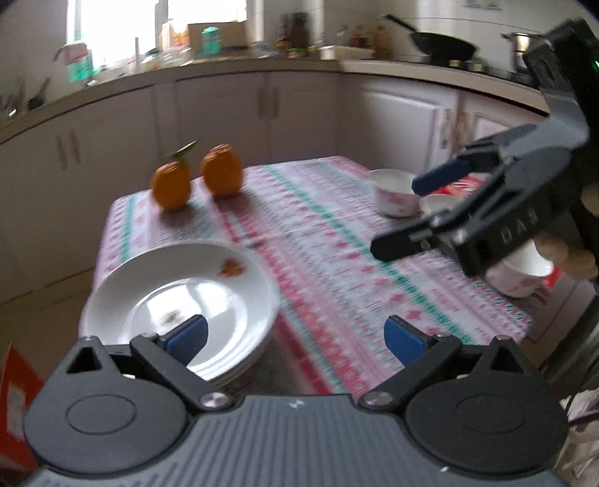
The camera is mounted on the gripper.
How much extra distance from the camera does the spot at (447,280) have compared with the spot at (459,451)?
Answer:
272 mm
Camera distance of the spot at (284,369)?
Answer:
220 mm
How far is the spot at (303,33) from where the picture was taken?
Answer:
1244 mm
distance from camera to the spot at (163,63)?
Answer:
995 mm
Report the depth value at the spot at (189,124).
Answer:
946 mm
